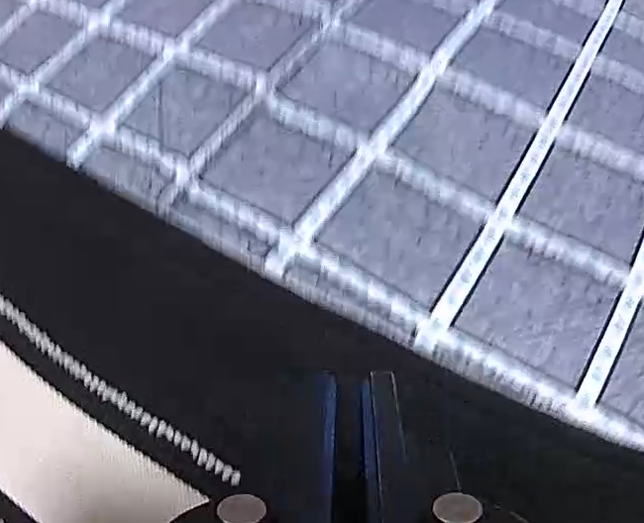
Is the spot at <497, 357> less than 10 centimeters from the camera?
No
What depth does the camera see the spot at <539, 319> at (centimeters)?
Approx. 15.2 centimeters
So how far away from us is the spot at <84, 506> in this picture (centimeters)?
Approx. 11.7 centimeters
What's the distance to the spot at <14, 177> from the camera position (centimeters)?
Approx. 15.9 centimeters
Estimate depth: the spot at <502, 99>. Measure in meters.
Approx. 0.188 meters
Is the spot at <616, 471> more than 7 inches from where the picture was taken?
No
